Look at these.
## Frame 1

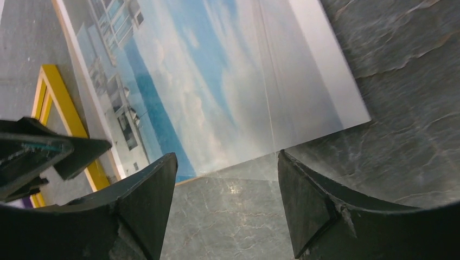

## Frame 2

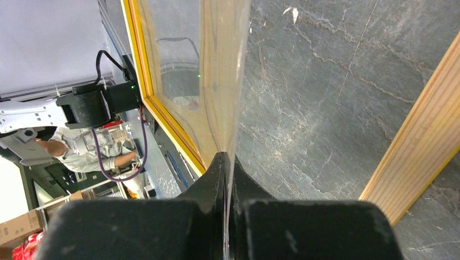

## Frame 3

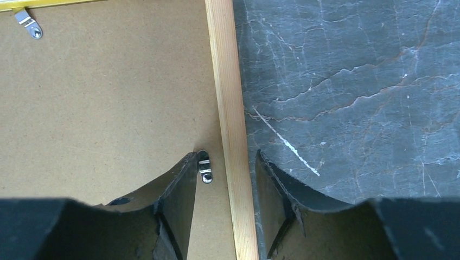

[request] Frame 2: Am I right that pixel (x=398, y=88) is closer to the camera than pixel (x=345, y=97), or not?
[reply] yes
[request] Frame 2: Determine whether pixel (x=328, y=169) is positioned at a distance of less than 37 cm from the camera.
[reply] yes
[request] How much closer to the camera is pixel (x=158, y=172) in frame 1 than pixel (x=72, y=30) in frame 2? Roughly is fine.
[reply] 54 cm
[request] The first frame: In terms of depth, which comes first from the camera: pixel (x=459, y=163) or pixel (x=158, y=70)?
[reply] pixel (x=459, y=163)
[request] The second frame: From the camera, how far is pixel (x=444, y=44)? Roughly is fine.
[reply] around 9 cm
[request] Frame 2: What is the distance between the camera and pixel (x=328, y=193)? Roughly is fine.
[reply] around 16 cm
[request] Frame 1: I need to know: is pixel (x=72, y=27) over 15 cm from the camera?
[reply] yes
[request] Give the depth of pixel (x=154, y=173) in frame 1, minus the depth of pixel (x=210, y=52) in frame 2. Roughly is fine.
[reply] -13 cm
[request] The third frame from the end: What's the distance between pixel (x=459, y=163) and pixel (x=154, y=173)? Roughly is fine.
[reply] around 14 cm
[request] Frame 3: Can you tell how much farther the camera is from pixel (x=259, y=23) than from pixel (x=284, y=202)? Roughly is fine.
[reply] around 7 cm
